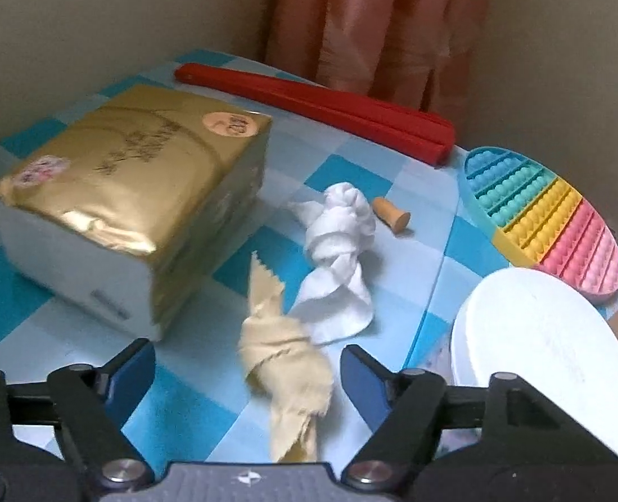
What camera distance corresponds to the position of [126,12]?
314 millimetres

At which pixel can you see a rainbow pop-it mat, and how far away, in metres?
(544, 209), 0.343 metres

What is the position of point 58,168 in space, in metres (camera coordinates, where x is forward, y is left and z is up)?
(0.158, 0.109, 0.037)

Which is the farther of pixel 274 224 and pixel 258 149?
pixel 274 224

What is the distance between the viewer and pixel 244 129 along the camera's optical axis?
212 mm

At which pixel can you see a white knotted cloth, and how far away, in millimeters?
(335, 260), 211 millimeters

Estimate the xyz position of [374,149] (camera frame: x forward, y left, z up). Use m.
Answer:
(0.354, -0.058, 0.087)

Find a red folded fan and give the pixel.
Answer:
(319,108)

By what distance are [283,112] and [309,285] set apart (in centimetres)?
21.0

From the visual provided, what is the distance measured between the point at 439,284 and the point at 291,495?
0.214 meters

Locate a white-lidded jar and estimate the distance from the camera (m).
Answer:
(544, 349), 0.139 m

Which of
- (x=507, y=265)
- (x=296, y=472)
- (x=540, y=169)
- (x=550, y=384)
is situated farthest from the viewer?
(x=540, y=169)

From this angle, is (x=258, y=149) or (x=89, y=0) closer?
(x=258, y=149)

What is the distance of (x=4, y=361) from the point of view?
0.148 metres

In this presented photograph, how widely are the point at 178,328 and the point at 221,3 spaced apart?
0.420m

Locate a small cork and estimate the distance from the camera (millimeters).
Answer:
[392, 216], 274 millimeters

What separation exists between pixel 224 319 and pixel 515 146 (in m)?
1.009

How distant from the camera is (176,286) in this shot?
0.173 m

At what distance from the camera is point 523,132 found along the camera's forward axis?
3.072ft

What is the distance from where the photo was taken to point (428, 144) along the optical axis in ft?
1.166

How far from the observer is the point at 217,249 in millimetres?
214

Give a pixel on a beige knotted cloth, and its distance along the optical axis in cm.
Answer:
(285, 362), 16.5 cm

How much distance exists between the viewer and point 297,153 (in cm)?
31.9
